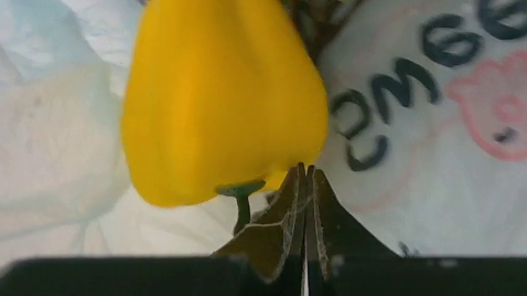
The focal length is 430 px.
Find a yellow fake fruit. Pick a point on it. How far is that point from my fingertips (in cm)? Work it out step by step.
Where the fingertips would meet: pixel (306, 178), depth: about 14.9 cm
Yellow fake fruit: pixel (219, 77), depth: about 13.5 cm
Ahead = object depth - fingertip depth = 13.5 - 14.9 = -1.4 cm
Right of the fingertips: about -2.7 cm
Down from the fingertips: about -3.3 cm
Total distance = sqrt(ahead^2 + right^2 + down^2) = sqrt((-1.4)^2 + (-2.7)^2 + (-3.3)^2) = 4.5 cm
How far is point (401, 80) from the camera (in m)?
0.17
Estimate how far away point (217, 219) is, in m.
0.22
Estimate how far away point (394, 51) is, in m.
0.18
